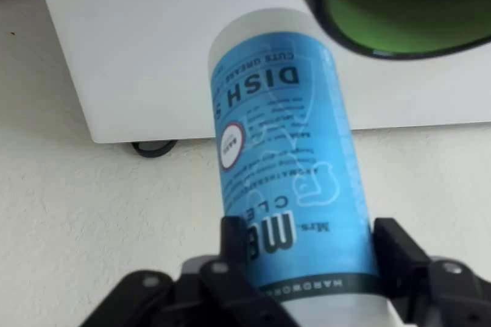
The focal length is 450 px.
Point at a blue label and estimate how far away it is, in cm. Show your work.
Pixel: (287, 158)
Edge pixels: (221, 180), (355, 157)
Apparent size = √((355 − 221)² + (180 − 157)²) = 136 px
Real size ≈ 5.2 cm
Distance from the camera = focal length × real size / apparent size = 450 × 5.2 / 136 = 17.2 cm
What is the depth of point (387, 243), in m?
0.151
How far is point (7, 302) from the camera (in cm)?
36.6
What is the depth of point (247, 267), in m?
0.153
